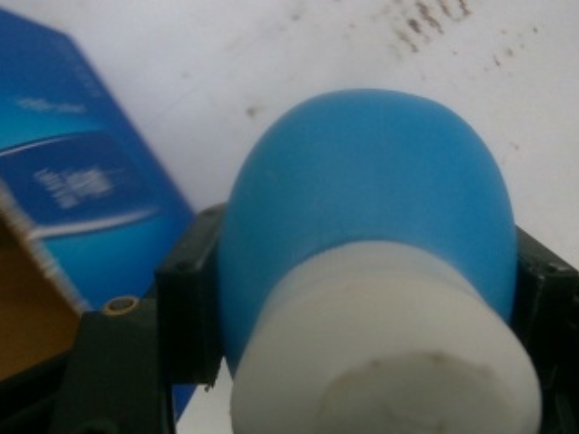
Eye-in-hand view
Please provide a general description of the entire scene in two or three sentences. A blue, rounded container with a white cap is positioned between the black jaws of a gripper. Beneath it is a white surface with brown marks and specks. An open blue box with a brown interior lies to the left.
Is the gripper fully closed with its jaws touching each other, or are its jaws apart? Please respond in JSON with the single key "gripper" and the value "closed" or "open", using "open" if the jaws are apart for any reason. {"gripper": "open"}
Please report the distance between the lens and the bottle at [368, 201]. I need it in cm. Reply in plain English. Approximately 7.2 centimetres.
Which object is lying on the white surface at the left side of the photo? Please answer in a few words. An open blue box.
